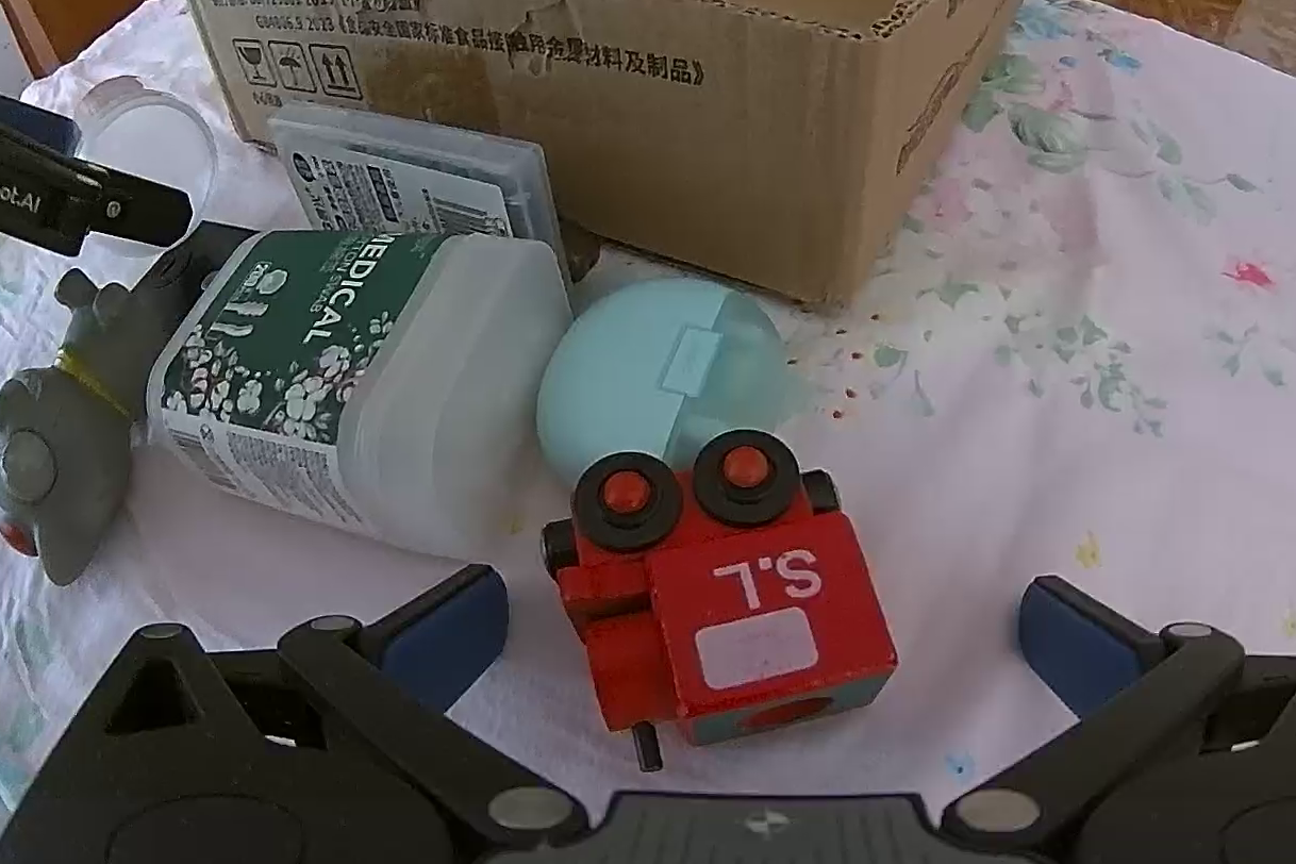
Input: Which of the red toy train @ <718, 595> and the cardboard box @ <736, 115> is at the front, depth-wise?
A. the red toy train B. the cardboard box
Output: A
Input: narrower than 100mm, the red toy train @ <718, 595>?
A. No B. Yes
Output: B
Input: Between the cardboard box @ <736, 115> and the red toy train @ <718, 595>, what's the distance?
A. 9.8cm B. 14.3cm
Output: A
